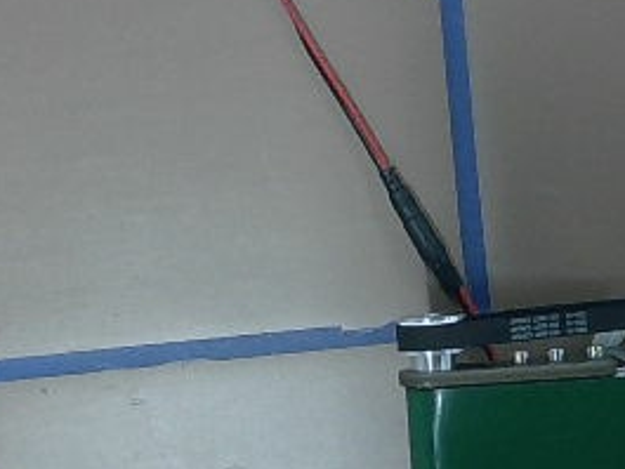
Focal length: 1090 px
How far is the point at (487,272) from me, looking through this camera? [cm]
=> 48.7 cm
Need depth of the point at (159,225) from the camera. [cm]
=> 49.7 cm
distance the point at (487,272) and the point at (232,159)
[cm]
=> 12.4 cm
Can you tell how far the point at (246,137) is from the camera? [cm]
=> 49.4 cm
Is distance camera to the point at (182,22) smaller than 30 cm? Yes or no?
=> No
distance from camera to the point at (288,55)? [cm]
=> 49.2 cm
